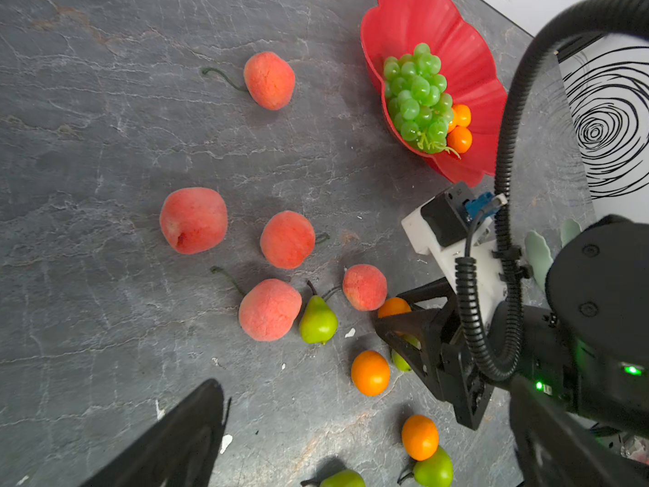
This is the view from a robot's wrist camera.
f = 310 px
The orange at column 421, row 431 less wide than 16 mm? No.
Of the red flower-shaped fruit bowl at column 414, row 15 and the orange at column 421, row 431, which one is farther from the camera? The red flower-shaped fruit bowl is the more distant one.
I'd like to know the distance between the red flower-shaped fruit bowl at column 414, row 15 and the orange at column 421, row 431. That's roughly 17.3 in.
